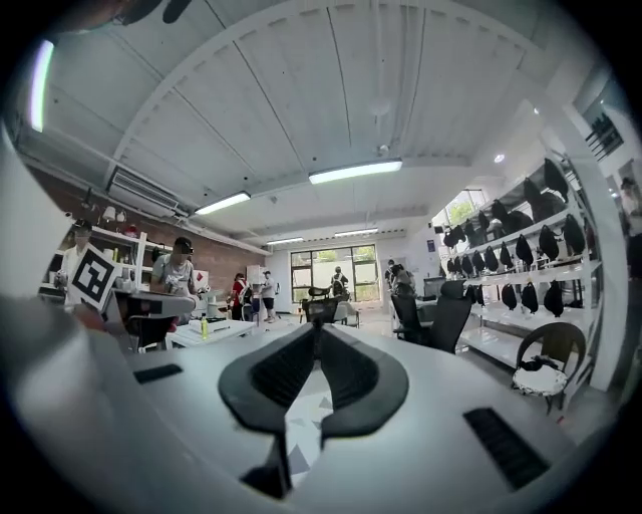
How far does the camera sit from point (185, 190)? 2.10 m
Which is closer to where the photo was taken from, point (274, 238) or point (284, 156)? point (284, 156)
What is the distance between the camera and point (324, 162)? 1.98 m
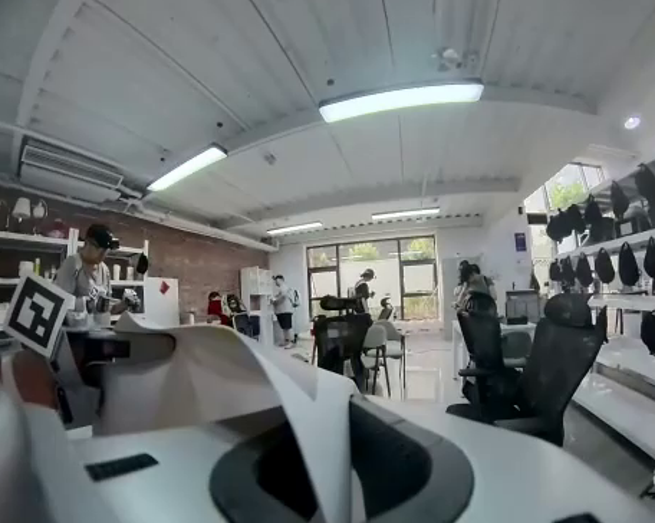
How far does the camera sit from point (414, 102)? 1.32 m
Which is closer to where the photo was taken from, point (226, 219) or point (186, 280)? point (186, 280)
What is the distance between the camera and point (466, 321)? 1.27 m
